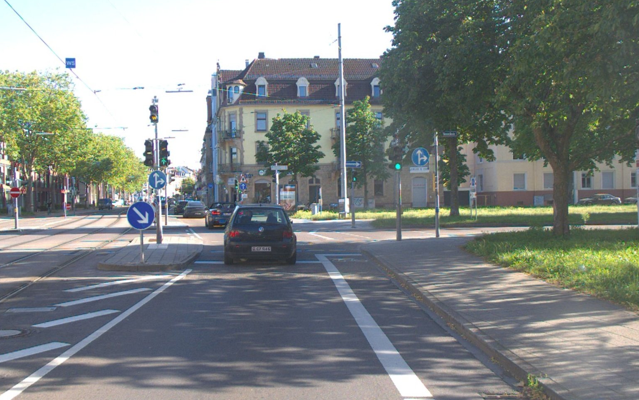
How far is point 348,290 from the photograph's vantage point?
37.2ft

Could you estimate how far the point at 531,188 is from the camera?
78.0 m

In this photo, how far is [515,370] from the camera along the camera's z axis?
627 centimetres

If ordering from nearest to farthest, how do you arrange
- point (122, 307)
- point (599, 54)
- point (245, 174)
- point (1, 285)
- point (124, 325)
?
1. point (124, 325)
2. point (122, 307)
3. point (599, 54)
4. point (1, 285)
5. point (245, 174)

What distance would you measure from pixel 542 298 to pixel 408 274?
12.1 ft

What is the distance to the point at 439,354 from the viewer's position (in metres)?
6.85

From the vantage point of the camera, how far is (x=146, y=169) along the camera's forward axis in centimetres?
2164

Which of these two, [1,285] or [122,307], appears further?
[1,285]

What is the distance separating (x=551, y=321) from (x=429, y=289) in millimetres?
3117

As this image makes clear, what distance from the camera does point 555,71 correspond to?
1241 cm

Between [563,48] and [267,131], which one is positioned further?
[267,131]

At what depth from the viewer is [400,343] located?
727cm

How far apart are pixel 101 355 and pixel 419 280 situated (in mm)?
6828

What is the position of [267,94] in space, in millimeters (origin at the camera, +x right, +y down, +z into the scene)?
(-5763, -11174, 74171)

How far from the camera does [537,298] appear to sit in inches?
372

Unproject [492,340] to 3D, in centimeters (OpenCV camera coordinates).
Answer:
(182, 140, 711)

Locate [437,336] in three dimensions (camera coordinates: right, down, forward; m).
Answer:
(1.34, 1.48, 7.69)

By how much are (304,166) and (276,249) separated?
4516cm

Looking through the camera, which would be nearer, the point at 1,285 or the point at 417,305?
the point at 417,305

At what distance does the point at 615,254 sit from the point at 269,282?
273 inches

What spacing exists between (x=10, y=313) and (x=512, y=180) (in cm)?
7418

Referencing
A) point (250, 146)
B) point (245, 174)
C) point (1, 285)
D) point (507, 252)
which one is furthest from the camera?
point (250, 146)

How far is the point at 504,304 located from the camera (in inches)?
358
